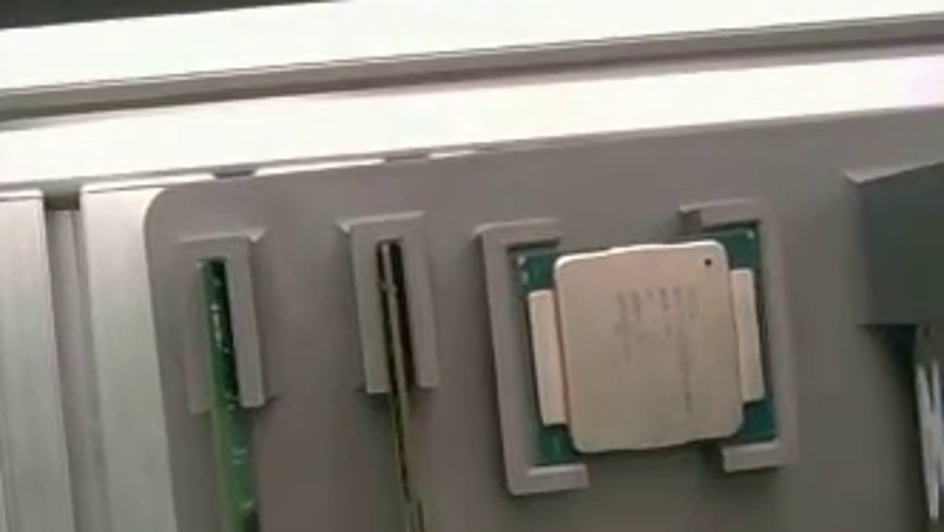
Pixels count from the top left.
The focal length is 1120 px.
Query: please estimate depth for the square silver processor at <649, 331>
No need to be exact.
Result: 0.24 meters
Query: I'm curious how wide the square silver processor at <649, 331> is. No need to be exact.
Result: 0.04 meters
